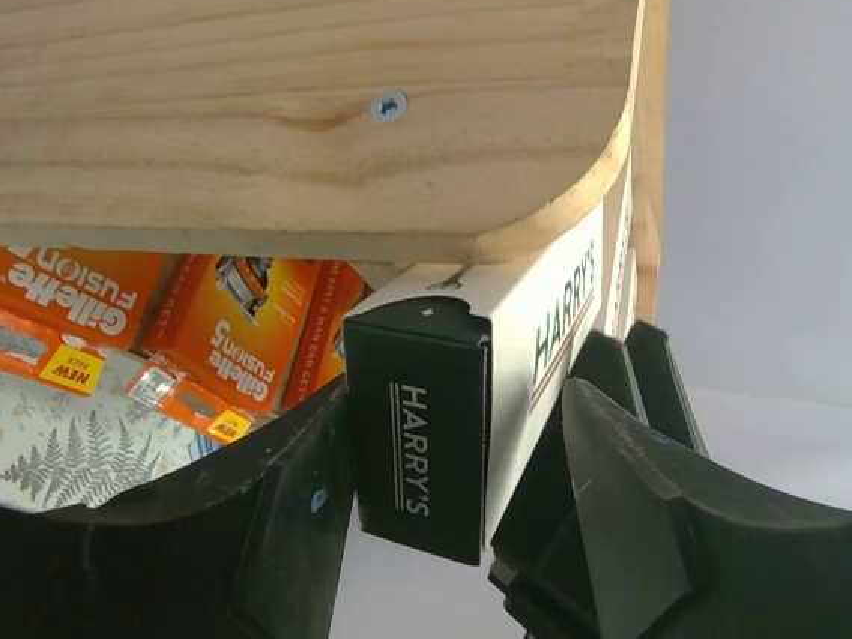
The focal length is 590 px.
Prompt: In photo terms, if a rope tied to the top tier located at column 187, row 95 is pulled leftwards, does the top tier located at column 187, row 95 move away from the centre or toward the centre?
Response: away from the centre

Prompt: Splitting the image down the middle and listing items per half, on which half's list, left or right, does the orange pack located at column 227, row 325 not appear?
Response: right

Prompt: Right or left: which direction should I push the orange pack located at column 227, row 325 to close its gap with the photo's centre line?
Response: right

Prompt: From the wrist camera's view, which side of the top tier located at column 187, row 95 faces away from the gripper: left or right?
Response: left

